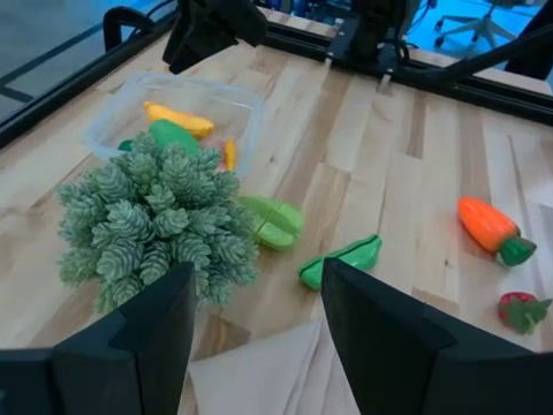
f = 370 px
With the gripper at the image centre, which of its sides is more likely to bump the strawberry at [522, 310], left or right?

right

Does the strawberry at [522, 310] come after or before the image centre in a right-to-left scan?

before

